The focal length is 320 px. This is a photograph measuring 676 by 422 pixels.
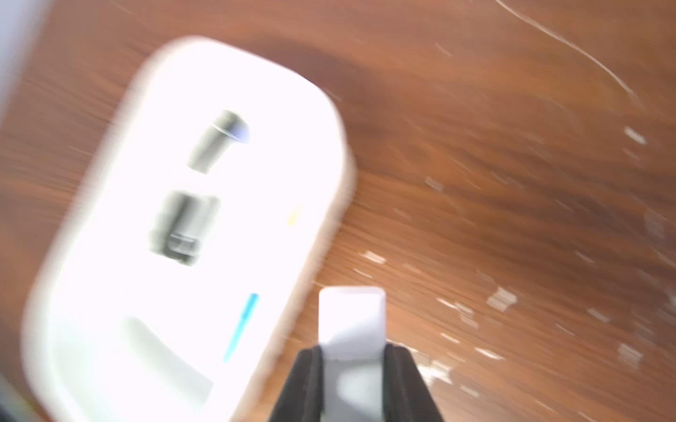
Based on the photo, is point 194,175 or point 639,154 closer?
point 639,154

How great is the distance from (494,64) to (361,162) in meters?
0.117

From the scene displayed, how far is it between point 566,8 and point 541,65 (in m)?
0.043

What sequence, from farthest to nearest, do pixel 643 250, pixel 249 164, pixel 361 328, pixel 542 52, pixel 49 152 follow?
1. pixel 49 152
2. pixel 249 164
3. pixel 542 52
4. pixel 643 250
5. pixel 361 328

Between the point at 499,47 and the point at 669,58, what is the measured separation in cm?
9.7

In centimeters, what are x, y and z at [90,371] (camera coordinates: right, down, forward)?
(-19.1, 11.4, 25.1)

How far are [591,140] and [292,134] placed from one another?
21.0 centimetres

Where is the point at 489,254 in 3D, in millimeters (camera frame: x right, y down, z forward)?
(99, 26, 212)

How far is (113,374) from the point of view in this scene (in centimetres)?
26.0

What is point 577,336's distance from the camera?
19.4 centimetres

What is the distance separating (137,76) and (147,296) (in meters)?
0.223

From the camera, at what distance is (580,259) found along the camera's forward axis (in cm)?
19.7

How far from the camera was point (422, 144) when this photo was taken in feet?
0.768

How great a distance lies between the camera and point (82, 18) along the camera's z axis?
0.388 meters

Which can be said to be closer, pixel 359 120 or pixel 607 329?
pixel 607 329

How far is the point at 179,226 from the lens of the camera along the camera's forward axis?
0.286 meters

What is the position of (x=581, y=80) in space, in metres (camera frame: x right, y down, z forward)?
(0.162, -0.082, 0.208)

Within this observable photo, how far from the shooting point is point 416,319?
0.221 meters

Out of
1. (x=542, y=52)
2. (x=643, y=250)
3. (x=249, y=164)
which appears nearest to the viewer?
(x=643, y=250)

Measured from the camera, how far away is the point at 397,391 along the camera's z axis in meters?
0.076

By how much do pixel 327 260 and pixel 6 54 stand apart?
55.1 cm

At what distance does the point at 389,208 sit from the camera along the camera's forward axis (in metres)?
0.235

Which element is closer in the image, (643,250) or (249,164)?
(643,250)
